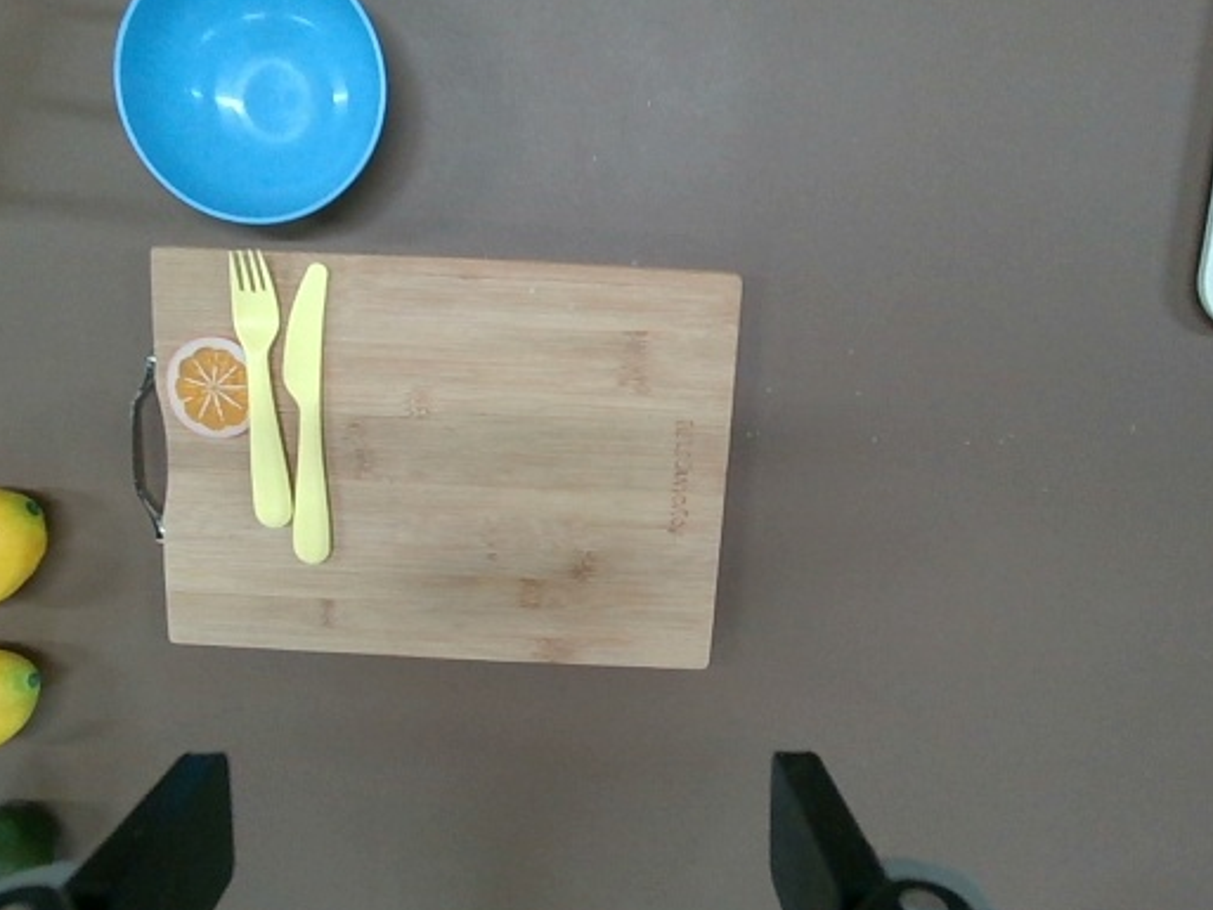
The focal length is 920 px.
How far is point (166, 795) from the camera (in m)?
0.13
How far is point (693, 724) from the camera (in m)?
0.57
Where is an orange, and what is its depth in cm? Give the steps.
Location: (204, 386)
Edge pixels: (206, 339), (206, 436)
Size in pixels = 436 - 339 = 97 px
Actual size ~ 5.5 cm
Depth = focal length * actual size / size in pixels = 920 * 5.5 / 97 = 52.2 cm
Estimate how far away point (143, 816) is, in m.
0.13
